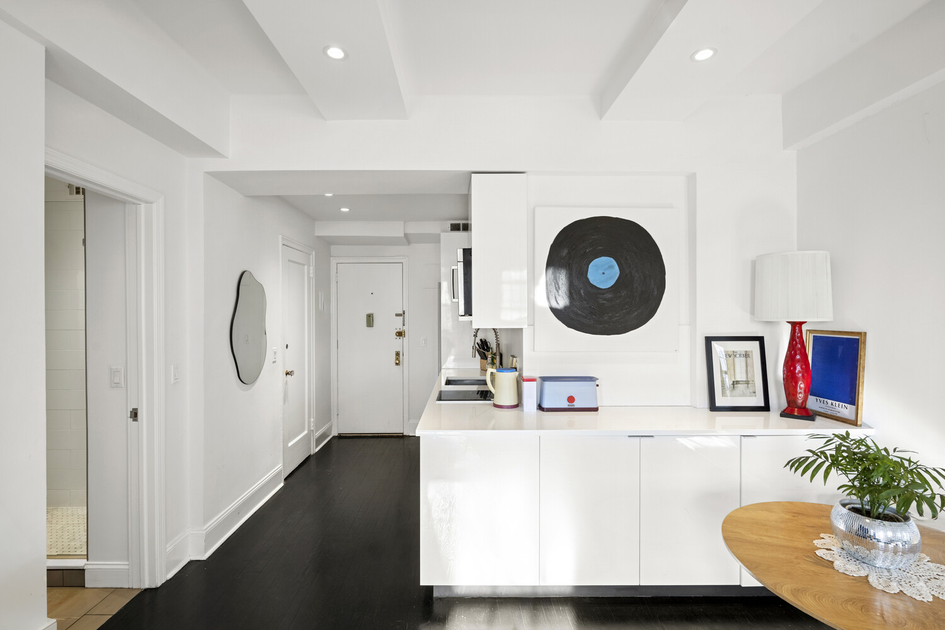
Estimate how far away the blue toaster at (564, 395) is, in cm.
241.8
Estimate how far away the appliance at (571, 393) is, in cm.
241.8
